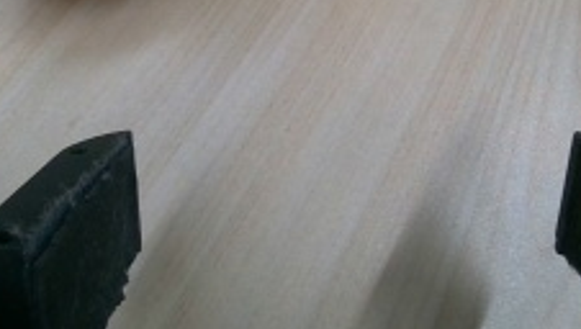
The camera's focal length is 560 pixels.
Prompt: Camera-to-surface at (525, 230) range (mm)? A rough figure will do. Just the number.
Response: 125

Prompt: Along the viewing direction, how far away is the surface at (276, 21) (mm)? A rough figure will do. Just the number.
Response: 135

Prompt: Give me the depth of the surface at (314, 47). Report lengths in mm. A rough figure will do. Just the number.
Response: 134

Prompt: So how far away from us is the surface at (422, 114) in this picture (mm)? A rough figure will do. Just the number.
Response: 131

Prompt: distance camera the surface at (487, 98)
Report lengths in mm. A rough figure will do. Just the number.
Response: 134

